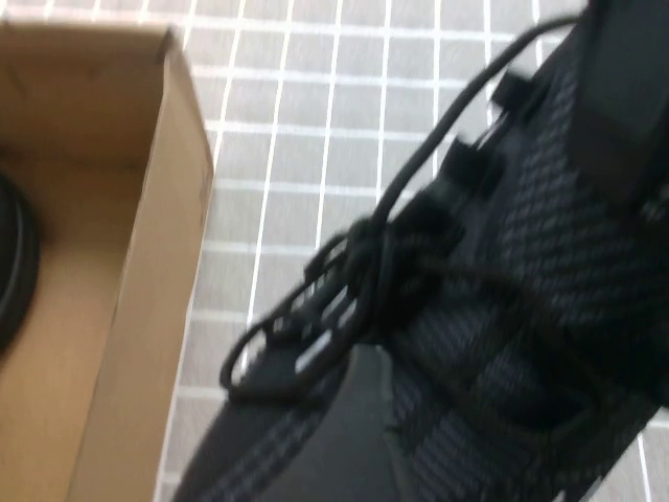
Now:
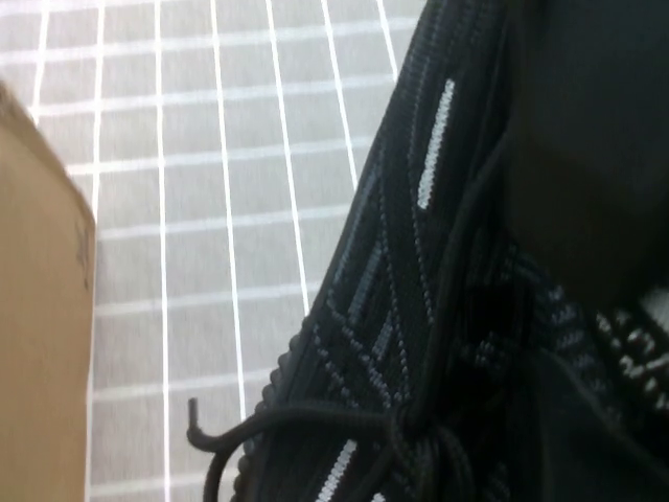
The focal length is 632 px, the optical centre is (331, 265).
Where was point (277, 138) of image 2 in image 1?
[374, 123]
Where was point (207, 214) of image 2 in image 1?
[305, 179]
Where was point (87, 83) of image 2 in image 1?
[223, 51]
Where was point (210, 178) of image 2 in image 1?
[312, 149]
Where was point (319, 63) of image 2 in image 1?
[423, 62]
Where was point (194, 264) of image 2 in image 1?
[288, 219]
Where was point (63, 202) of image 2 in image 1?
[196, 150]
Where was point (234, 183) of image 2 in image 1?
[332, 157]
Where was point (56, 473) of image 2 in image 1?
[161, 360]
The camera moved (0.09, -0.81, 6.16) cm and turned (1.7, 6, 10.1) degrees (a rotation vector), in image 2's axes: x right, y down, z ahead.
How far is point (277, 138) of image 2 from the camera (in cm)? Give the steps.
Same point in image 1: (374, 123)
Lens distortion: small
With the camera's turn undone = (374, 123) rotated by (-1.7, -6, -10.1) degrees = (284, 143)
Disparity in x = 284 - 277 = 7 px, too small to triangulate
Estimated depth ~ 40.2 cm
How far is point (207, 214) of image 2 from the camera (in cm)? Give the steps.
Same point in image 1: (305, 179)
Lens distortion: small
With the camera's turn undone = (305, 179) rotated by (-1.7, -6, -10.1) degrees = (226, 209)
Disparity in x = 226 - 207 = 19 px
Pixels from centre = 226 - 331 = -105 px
Depth = (focal length * move right - pixels from centre * move ahead) / disparity = (632 * 0.09 - (-105) * 6.16) / 19 = (56.88 - (-646.8)) / 19 = 703.68 / 19 = 37.0 cm
